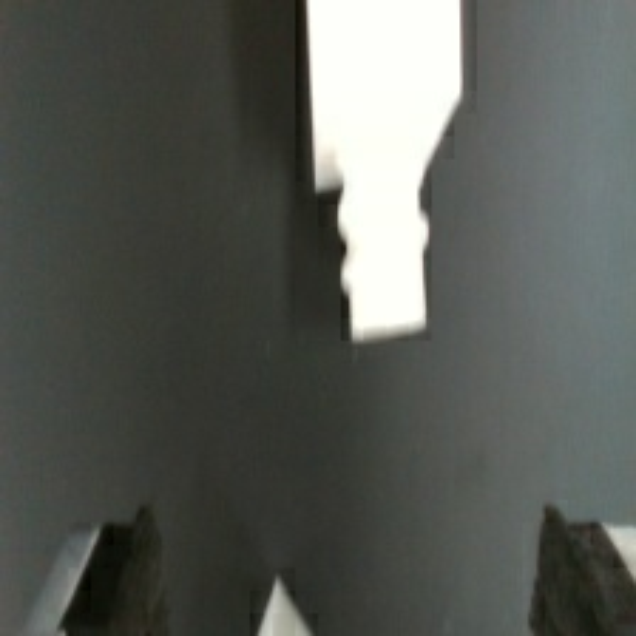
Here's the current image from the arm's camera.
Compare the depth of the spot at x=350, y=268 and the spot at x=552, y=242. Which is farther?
the spot at x=552, y=242
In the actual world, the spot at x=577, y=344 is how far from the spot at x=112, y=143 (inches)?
around 6.1 inches
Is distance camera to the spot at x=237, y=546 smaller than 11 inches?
yes
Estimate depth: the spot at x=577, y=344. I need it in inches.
around 5.9 inches
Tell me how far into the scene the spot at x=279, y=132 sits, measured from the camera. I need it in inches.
around 5.6 inches
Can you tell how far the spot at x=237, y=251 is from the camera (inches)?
around 5.7 inches
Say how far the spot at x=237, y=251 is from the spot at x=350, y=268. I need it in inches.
around 1.6 inches
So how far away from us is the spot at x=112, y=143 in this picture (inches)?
around 5.5 inches
